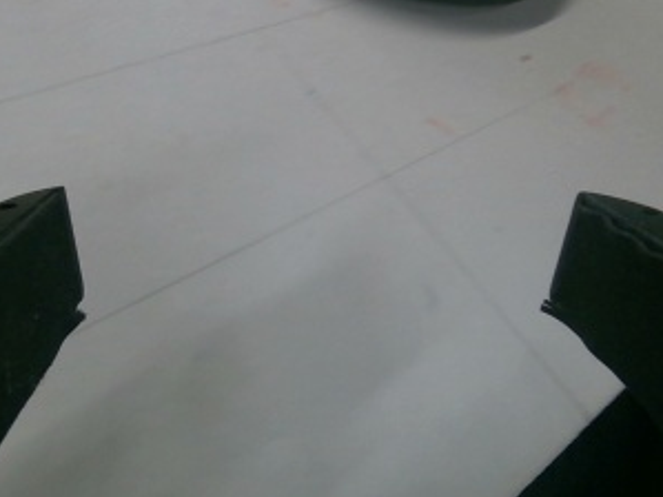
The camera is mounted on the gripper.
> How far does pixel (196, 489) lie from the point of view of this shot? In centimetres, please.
~12.1 cm
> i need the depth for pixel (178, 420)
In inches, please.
~5.0 in
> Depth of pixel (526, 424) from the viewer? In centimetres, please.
~15.6 cm
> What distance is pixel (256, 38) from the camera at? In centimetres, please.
~21.0 cm
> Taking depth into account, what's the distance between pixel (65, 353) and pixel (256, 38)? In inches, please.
~6.0 in
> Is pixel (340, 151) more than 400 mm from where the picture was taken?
no
